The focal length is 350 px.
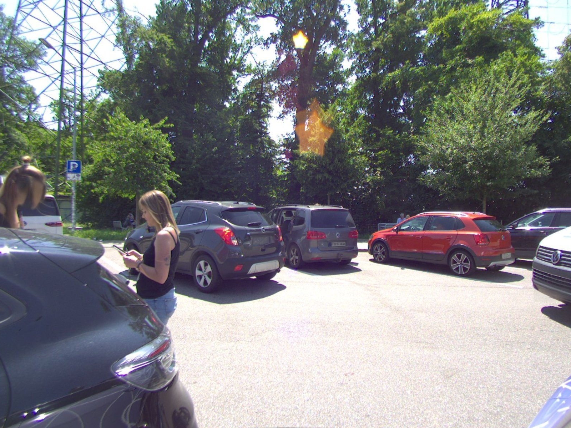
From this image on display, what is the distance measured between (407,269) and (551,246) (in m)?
3.89

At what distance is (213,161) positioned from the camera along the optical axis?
2798 centimetres

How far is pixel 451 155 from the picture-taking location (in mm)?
20347

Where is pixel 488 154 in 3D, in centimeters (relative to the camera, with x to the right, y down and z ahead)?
(954, -270, 1654)

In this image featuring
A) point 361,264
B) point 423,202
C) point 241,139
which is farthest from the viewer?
point 241,139

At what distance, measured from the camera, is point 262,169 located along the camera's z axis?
27.8 meters

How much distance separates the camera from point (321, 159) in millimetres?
17880

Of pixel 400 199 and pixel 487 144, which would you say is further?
pixel 400 199

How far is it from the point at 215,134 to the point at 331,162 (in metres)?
13.8

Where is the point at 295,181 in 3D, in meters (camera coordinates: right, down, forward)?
(0.70, -2.22, 25.22)

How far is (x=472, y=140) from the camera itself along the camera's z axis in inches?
619

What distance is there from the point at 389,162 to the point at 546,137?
30.1 ft

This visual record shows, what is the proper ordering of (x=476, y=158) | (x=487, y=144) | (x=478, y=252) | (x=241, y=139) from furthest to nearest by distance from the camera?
(x=241, y=139) > (x=476, y=158) > (x=487, y=144) > (x=478, y=252)

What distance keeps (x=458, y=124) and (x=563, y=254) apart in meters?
15.2

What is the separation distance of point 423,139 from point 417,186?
9.83ft

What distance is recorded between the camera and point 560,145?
64.8 ft

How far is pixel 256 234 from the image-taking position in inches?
260

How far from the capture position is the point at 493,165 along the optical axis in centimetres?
1634

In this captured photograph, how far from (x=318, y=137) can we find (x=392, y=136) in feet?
30.7

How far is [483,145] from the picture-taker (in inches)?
626

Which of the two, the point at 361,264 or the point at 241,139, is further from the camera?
the point at 241,139

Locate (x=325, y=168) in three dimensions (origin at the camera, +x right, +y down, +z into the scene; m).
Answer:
(2.02, -2.22, 17.85)

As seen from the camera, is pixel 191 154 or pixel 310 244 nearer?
pixel 310 244
